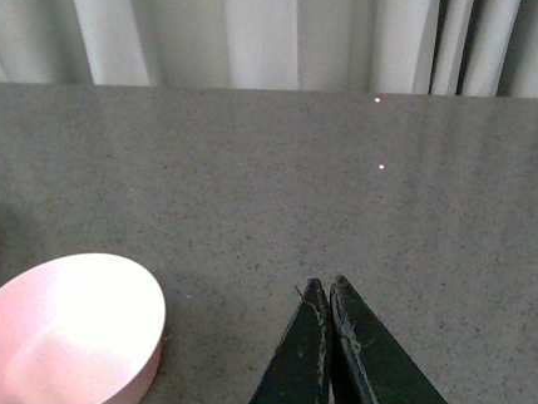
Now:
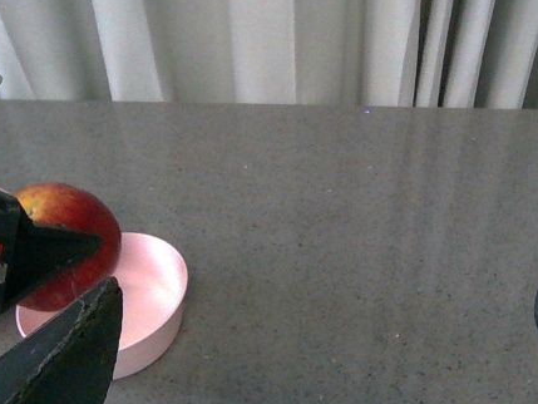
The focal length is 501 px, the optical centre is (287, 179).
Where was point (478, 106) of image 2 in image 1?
[502, 94]
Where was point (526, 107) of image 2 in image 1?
out of view
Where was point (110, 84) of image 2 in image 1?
[92, 67]
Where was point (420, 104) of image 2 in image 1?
[437, 92]
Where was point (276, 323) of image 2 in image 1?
hidden
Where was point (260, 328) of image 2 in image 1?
[253, 370]
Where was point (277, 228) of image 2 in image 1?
[275, 242]
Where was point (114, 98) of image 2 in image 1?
[96, 81]
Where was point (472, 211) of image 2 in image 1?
[500, 222]
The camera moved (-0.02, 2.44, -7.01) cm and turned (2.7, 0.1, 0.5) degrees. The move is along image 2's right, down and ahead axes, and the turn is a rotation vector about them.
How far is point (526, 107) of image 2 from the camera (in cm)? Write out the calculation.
Match in image 1: out of view, so can't triangulate
Estimated depth ≈ 72.2 cm
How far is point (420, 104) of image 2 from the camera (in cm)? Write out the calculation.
Match in image 1: (437, 92)
Lens distortion: small
With the camera's turn undone = (437, 92) rotated by (-2.7, -0.1, -0.5) degrees = (434, 115)
Shift in x = 434 - 420 = 14 px
Pixels from centre = 434 - 287 = 147 px
Depth = (focal length * move right - pixels from centre * move ahead) / shift = (501 * (-0.02) - 147 * (-7.01)) / 14 = (-10.02 - (-1030.47)) / 14 = 1020.45 / 14 = 72.9 cm
